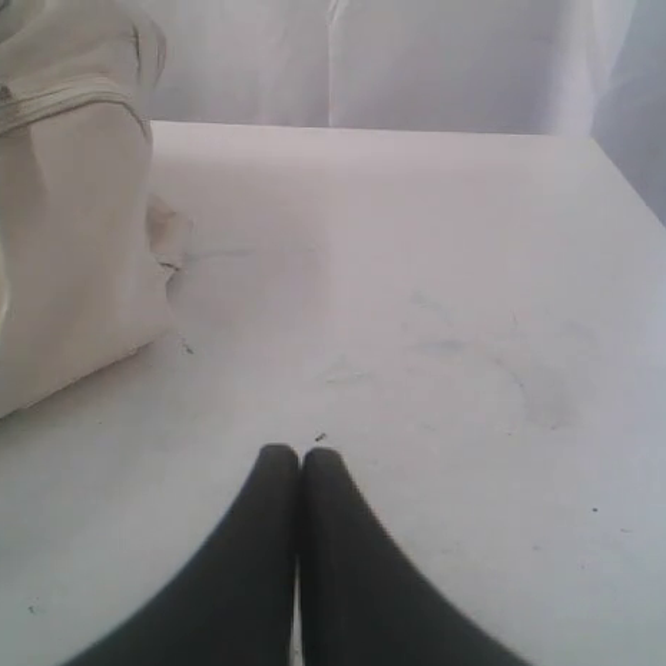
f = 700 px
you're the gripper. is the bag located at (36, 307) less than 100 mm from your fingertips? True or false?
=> false
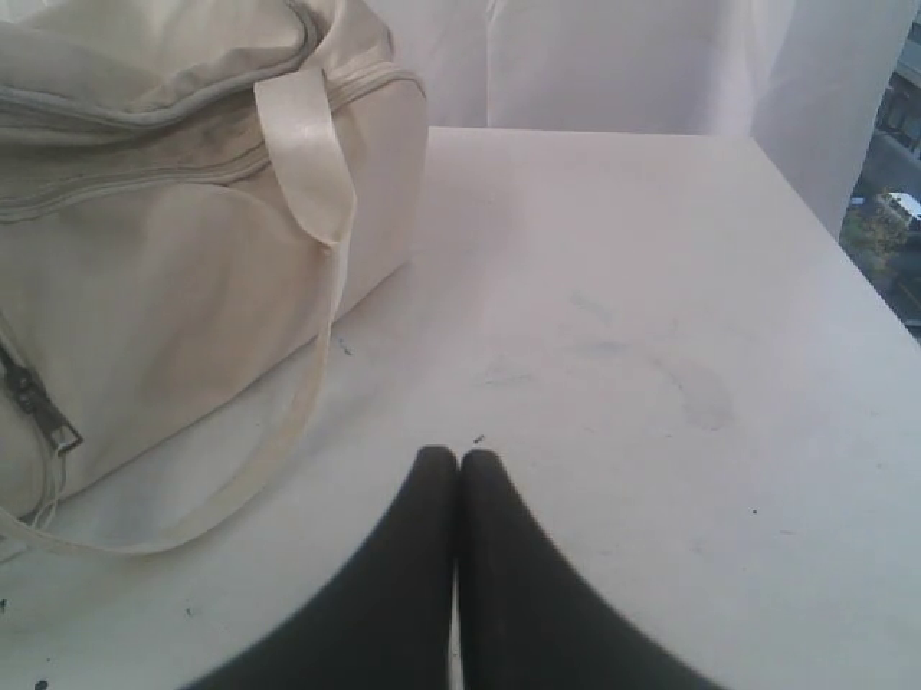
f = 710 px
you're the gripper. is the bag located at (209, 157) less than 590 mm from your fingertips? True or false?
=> true
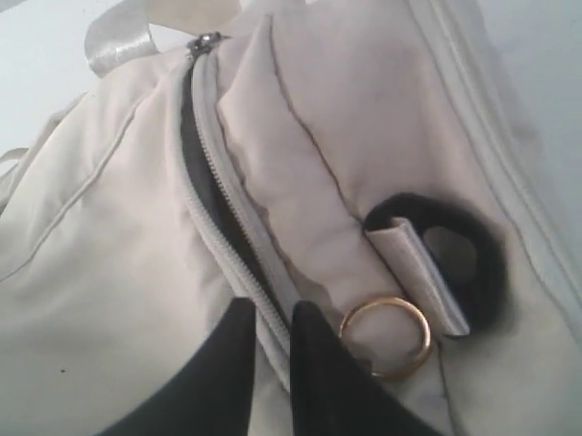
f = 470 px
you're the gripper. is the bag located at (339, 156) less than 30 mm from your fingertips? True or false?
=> false
